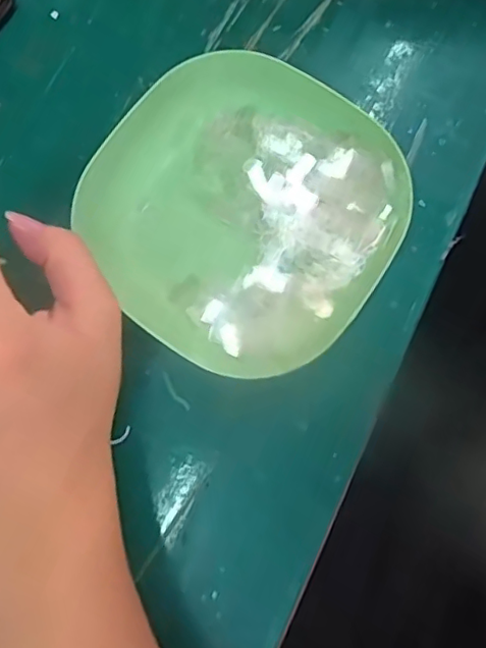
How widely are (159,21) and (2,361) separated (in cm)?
21.4

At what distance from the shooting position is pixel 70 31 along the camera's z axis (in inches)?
12.23

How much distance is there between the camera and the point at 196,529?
28.5 cm

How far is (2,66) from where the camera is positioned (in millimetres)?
311

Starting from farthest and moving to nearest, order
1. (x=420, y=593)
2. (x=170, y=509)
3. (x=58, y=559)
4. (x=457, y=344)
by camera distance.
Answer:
(x=457, y=344) > (x=420, y=593) > (x=170, y=509) > (x=58, y=559)

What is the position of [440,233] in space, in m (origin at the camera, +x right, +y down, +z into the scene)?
(0.100, -0.047, 0.295)

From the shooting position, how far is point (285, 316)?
0.925ft

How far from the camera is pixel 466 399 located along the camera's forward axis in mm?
492

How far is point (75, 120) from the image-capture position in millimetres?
308

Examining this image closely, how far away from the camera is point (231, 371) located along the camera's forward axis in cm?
27.5

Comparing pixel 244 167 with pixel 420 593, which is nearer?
pixel 244 167

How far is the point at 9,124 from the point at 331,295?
0.639 feet

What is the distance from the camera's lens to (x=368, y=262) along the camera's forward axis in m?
0.281

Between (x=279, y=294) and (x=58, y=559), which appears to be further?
(x=279, y=294)

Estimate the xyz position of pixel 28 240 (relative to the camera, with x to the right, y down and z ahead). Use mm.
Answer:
(-88, -35, 239)

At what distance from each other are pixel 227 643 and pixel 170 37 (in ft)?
0.965

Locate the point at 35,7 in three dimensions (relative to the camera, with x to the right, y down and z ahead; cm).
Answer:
(-12.0, -18.2, 31.3)

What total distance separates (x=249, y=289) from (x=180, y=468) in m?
0.087

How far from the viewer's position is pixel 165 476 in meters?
0.287

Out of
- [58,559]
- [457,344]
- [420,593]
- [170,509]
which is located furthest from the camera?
[457,344]

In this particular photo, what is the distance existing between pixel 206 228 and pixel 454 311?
30.3cm

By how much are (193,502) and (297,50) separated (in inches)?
9.28
